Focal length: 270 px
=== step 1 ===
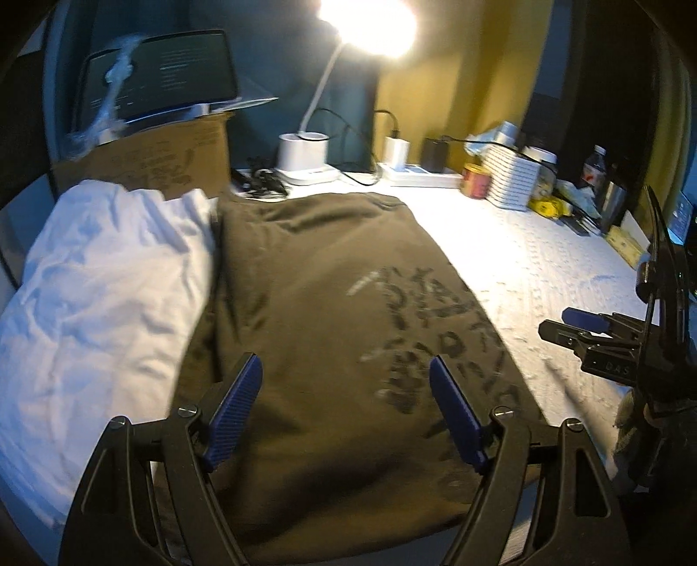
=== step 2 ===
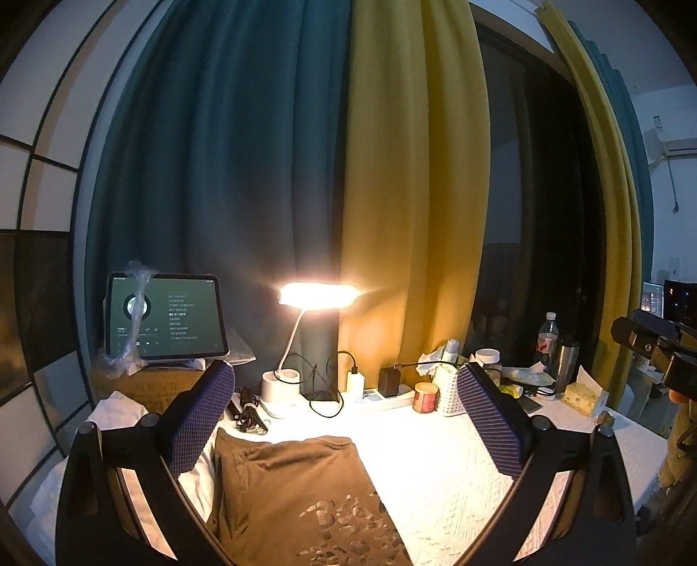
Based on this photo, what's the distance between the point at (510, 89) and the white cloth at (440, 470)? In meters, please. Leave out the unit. 1.629
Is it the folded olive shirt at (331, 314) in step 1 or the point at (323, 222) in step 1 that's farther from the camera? point at (323, 222) in step 1
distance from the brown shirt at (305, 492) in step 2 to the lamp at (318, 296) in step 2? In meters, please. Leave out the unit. 0.321
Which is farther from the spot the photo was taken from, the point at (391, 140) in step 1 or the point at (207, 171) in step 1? point at (391, 140) in step 1
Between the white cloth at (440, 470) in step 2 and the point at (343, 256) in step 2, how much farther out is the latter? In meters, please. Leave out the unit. 0.200
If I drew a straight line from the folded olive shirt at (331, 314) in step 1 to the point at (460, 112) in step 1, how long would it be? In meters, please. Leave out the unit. 0.511
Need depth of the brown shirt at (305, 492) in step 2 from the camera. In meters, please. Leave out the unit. 0.300
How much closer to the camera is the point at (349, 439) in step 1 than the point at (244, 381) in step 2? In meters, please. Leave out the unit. 0.452
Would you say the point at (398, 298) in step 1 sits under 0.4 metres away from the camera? Yes.
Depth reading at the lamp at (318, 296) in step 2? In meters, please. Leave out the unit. 0.458
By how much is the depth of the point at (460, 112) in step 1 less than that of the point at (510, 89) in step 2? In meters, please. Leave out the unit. 0.490
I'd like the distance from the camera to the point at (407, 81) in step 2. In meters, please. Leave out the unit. 0.450
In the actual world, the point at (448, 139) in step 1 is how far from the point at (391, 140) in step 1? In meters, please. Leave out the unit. 0.121
